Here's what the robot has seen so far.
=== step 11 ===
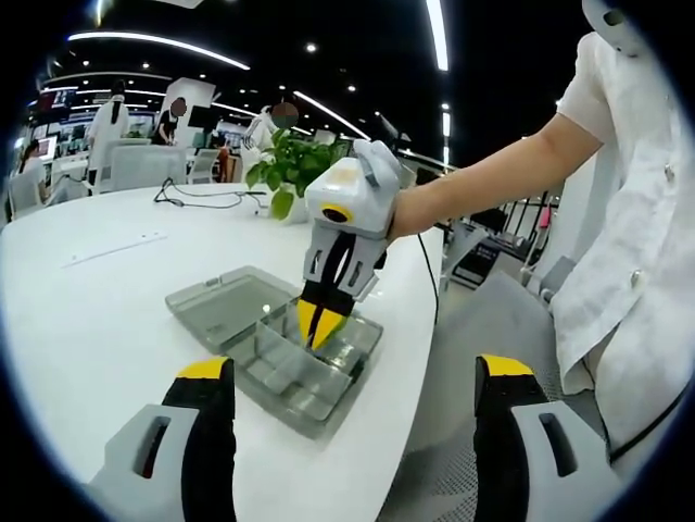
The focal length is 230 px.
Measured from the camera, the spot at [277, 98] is 424 cm away.
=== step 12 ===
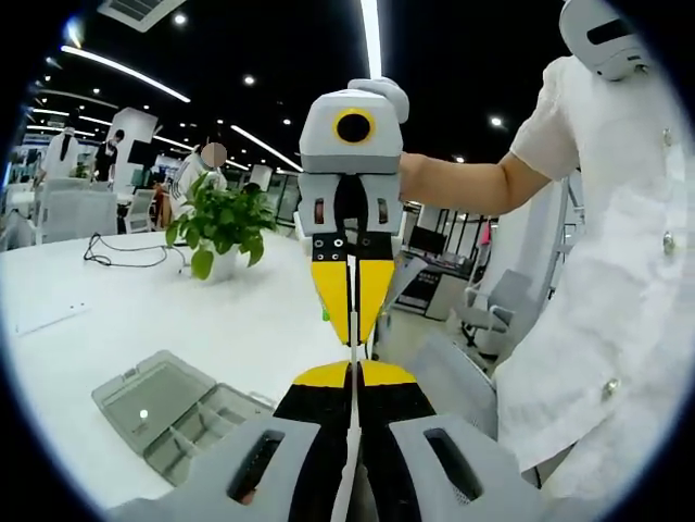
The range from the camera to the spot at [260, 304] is 58 cm.
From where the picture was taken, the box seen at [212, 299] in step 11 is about 26 cm away.
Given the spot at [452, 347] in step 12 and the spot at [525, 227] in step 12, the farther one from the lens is the spot at [525, 227] in step 12.
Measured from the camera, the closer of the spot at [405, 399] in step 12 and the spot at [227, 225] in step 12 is the spot at [405, 399] in step 12.
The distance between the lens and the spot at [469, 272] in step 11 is 275 cm.
